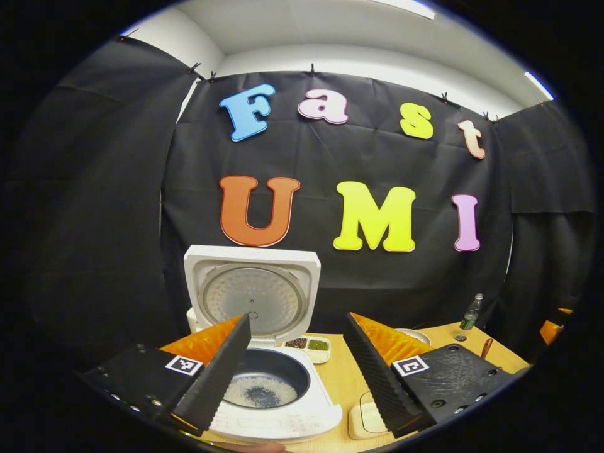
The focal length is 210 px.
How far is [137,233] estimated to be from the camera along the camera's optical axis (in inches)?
22.41

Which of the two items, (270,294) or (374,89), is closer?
(270,294)

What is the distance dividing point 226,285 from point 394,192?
2.301ft

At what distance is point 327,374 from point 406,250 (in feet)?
1.900

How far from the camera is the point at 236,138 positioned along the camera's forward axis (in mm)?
736

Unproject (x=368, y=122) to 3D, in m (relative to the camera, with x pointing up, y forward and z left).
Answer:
(0.524, 0.743, -0.290)

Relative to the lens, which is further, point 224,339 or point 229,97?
point 229,97

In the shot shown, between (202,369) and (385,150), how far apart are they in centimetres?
90.0

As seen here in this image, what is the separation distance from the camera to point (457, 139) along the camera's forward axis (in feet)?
2.165

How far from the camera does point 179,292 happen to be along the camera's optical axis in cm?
70.7

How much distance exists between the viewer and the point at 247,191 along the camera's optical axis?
0.737 metres

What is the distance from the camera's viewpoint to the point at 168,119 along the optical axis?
2.017ft

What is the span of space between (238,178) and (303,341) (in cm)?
71.8

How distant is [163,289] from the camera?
2.200 ft

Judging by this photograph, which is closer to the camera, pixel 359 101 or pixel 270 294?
pixel 270 294

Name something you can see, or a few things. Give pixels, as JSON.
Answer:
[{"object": "white rice cooker", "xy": [281, 421]}]

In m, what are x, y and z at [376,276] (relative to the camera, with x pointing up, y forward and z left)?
(-0.218, 0.714, -0.287)

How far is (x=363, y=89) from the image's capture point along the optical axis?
740 millimetres
